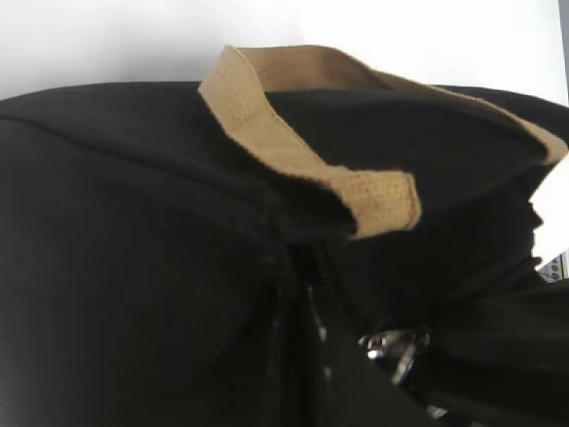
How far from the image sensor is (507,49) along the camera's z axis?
19.83 inches

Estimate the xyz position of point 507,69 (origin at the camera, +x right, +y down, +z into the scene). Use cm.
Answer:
(23.7, -15.3, 50.6)

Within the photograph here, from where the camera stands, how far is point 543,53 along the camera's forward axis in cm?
54.3

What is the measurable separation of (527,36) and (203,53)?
394mm

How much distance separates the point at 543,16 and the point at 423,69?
8.43 inches

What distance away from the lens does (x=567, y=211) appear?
70.5 cm

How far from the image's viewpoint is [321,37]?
368mm

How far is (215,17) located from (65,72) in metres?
0.105

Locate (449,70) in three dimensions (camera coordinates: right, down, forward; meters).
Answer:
(0.156, -0.137, 0.453)

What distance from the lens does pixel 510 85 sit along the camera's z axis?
1.683 ft

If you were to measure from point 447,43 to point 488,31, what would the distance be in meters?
0.067

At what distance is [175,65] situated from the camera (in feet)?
1.006

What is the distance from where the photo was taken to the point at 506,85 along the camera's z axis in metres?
0.510

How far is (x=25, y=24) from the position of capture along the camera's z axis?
261mm

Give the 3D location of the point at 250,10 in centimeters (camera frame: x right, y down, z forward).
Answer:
(-2.4, -14.2, 33.2)

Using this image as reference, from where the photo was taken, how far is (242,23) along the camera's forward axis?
330 mm

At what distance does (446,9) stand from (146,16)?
0.288 meters

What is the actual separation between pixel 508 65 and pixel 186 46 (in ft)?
1.194
